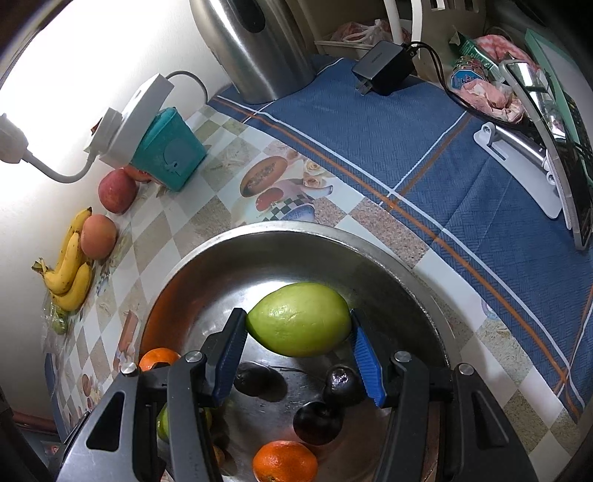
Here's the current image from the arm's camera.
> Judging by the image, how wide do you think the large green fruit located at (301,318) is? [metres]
0.036 m
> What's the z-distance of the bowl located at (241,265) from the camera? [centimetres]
16.3 cm
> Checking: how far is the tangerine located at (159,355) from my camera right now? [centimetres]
12.9 cm
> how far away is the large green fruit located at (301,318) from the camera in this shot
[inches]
3.9 in
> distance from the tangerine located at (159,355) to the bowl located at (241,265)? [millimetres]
92 mm
